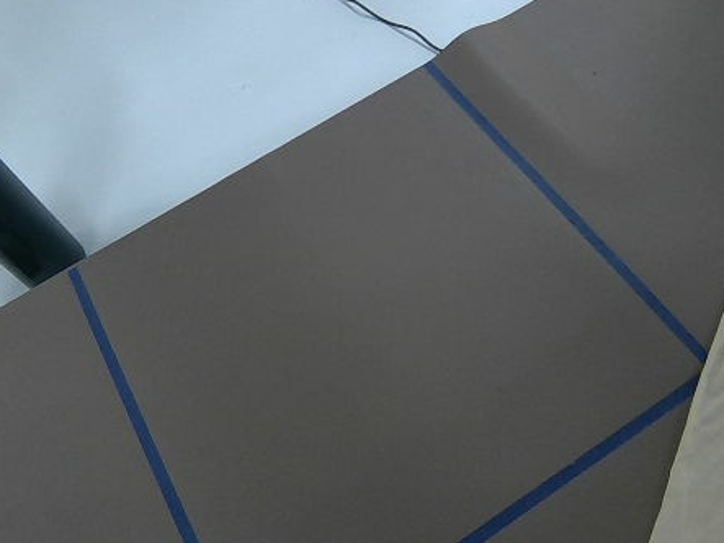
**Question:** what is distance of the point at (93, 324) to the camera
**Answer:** Looks like 0.684 meters.

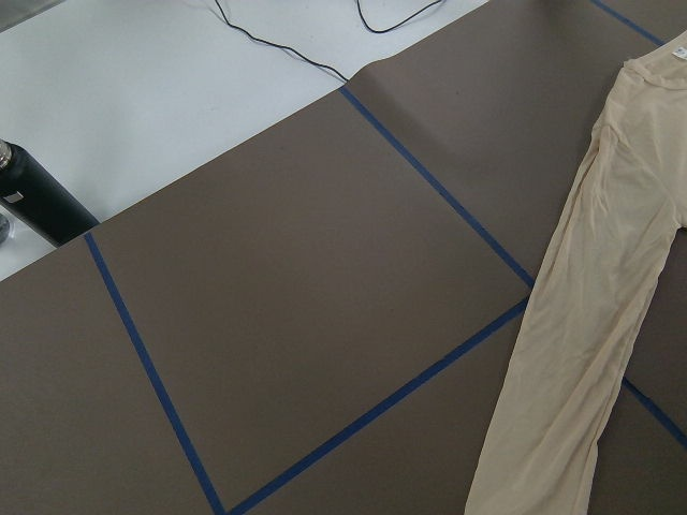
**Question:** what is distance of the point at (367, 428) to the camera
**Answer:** Looks like 0.502 meters.

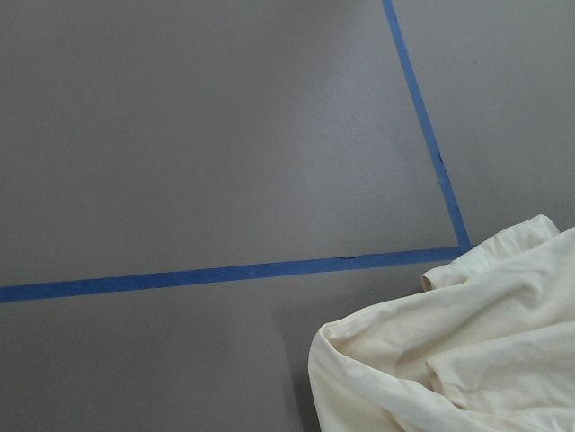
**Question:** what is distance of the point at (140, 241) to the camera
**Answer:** Looks like 0.283 meters.

